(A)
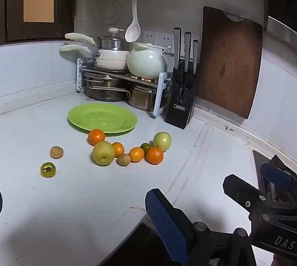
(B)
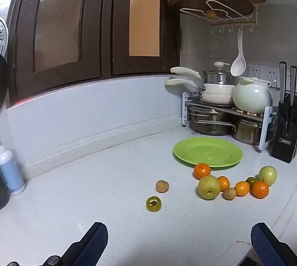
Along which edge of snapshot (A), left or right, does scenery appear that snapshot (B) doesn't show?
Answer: right
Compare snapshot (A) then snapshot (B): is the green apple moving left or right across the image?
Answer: right
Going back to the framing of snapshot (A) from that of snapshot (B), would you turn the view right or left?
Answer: right
